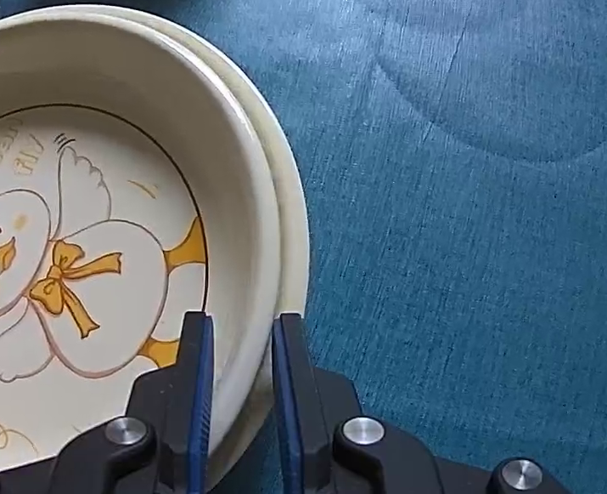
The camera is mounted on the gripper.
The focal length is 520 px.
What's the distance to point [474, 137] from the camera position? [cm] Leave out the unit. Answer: 19.1
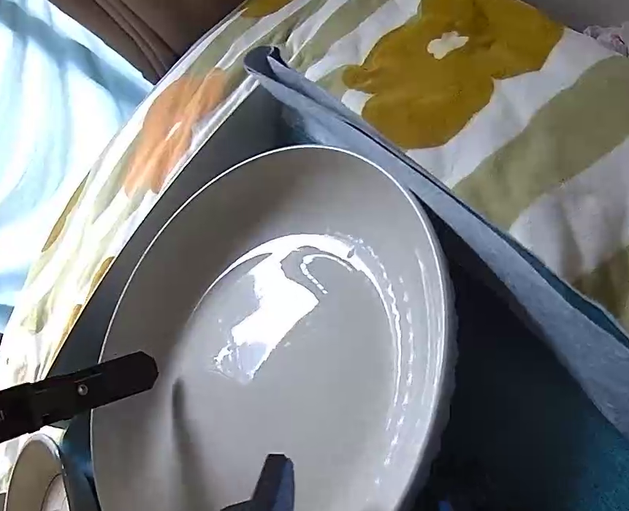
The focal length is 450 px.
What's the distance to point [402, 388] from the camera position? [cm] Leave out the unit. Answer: 12.4
